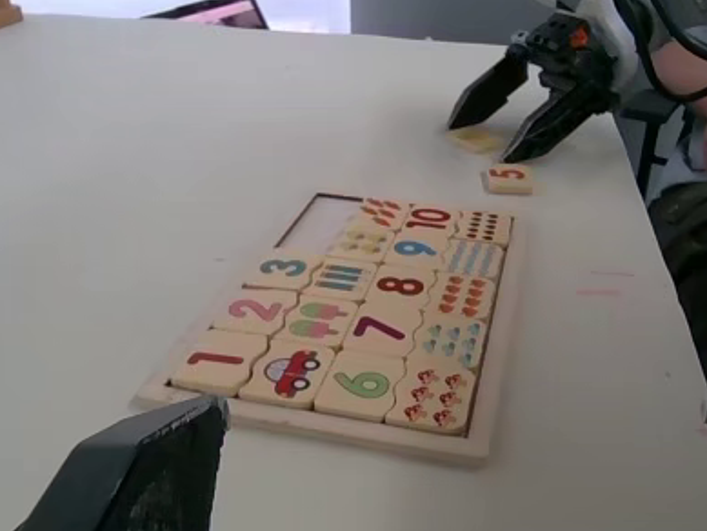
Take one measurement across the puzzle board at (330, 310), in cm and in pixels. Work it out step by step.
True span ≈ 12.9 cm
Opposite edges: (223, 291), (509, 342)
Apparent span = √((509 − 223)² + (342 − 291)²) = 291 px
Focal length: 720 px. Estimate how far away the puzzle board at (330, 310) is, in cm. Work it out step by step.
Depth = focal length × true span / apparent span = 720 × 12.9 / 291 = 31.9 cm
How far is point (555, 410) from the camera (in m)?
0.270
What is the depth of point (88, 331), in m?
0.299
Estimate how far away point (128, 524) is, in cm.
6.8
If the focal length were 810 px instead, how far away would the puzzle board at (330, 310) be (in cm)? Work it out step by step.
Depth = focal length × true span / apparent span = 810 × 12.9 / 291 = 35.9 cm
